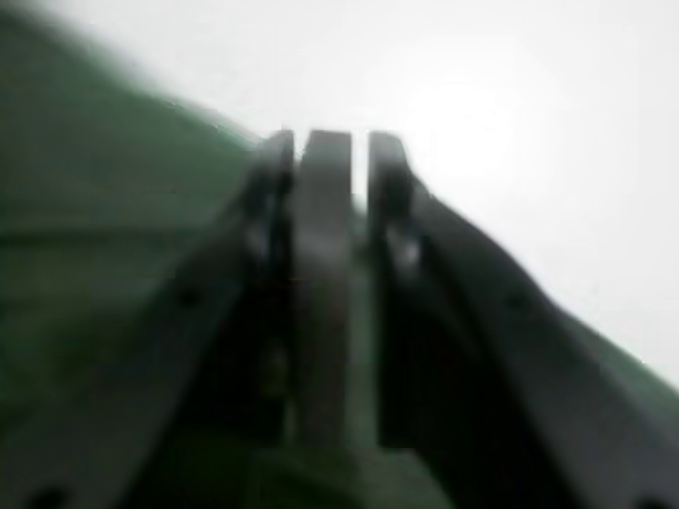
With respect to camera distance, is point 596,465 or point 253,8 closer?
point 596,465

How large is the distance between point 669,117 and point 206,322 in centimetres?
18.5

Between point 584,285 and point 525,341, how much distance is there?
15.2 centimetres

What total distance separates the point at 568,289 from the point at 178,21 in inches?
5.47

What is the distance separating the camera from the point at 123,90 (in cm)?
20.6

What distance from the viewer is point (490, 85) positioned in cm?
21.5

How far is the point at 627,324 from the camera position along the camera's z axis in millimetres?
217

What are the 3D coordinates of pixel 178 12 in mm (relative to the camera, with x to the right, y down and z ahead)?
(-47, -70, 211)

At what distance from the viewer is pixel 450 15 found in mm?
214

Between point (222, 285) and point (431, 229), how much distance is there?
0.091 ft

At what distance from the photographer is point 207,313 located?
81 millimetres

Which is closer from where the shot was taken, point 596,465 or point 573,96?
point 596,465

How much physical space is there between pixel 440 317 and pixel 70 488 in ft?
0.142

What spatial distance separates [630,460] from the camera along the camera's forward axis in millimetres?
61

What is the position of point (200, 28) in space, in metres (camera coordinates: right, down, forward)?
(-0.040, -0.066, 0.211)

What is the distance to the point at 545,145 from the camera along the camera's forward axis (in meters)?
0.216

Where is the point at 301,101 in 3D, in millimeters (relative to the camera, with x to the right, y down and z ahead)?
(-11, -45, 213)

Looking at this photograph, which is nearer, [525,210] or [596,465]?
[596,465]

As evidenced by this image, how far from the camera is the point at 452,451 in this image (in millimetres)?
85

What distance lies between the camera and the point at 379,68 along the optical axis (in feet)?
0.701

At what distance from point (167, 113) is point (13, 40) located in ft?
0.153
